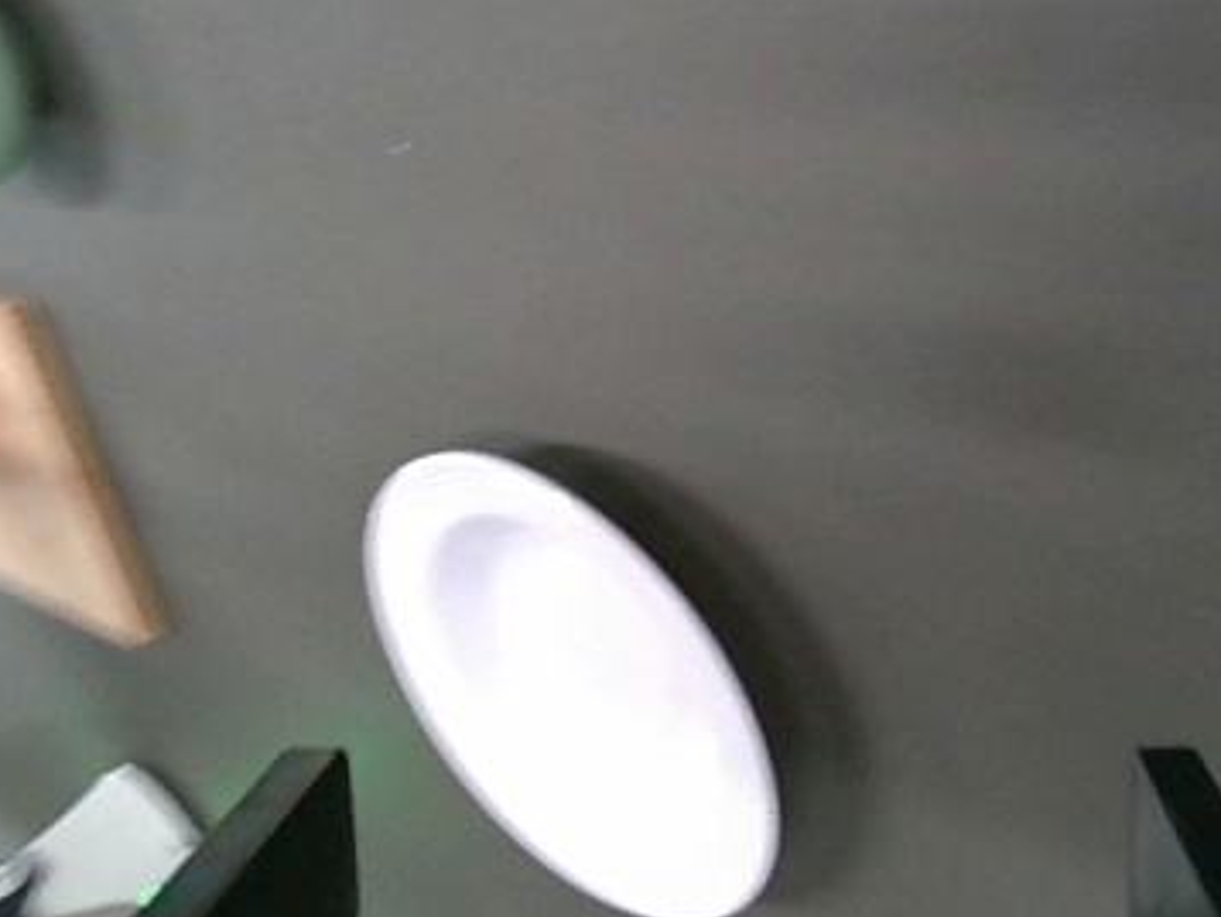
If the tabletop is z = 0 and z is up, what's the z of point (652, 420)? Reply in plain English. Relative to the tabletop, the height of point (652, 420) is 0.0 centimetres.
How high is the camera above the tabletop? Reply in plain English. The camera is 30.1 centimetres above the tabletop.
